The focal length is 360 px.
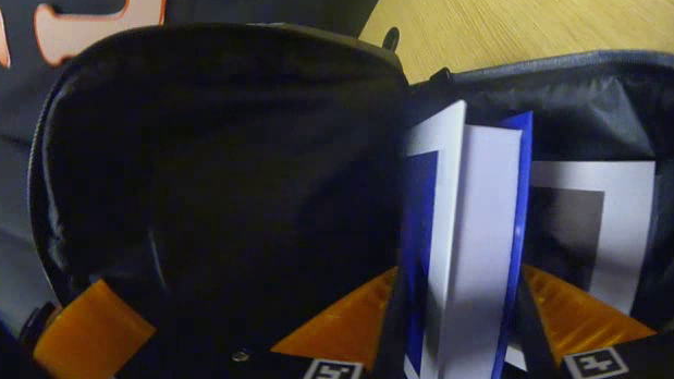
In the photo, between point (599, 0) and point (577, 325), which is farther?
point (599, 0)

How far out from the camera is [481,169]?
0.115 metres

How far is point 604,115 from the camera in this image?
14.2 cm

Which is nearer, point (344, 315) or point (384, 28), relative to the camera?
point (344, 315)

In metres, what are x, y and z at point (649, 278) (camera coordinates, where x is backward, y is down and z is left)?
(-0.132, 0.069, -0.162)

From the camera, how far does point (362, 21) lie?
58.8 centimetres

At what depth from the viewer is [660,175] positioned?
0.123 m

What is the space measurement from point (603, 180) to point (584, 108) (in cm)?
4.9

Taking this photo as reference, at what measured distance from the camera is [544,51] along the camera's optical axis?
22.2 cm

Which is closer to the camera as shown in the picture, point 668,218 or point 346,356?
point 346,356

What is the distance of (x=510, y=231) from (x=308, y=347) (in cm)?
8.5

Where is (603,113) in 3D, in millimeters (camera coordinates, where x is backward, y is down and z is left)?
(-141, -41, -139)

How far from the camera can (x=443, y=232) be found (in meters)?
0.125

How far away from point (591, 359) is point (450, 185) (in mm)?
82

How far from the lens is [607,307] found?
0.287ft

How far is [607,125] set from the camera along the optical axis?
143 millimetres

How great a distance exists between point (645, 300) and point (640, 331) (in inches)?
4.24

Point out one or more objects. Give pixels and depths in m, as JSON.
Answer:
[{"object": "blue-and-white book", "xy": [465, 248], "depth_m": 0.118}]
